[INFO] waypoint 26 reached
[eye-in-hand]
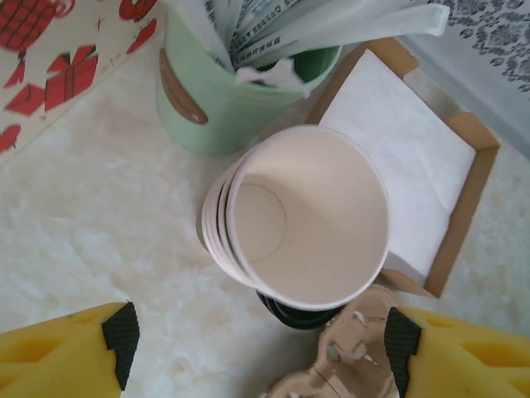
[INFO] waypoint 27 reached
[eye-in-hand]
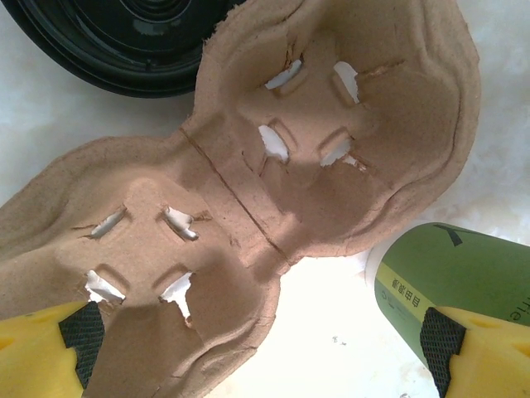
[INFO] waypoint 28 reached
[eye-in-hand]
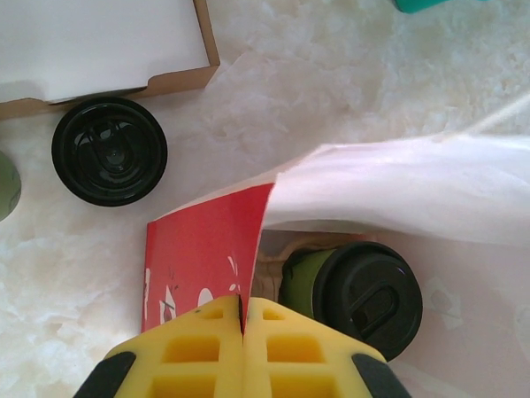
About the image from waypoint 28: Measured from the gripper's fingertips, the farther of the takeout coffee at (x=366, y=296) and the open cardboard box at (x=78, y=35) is the open cardboard box.
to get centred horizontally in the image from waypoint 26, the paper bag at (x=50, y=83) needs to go right.
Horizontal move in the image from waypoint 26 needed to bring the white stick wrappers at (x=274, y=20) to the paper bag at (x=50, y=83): left.
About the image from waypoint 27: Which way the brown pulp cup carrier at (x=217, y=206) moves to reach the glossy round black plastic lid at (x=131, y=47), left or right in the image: left.
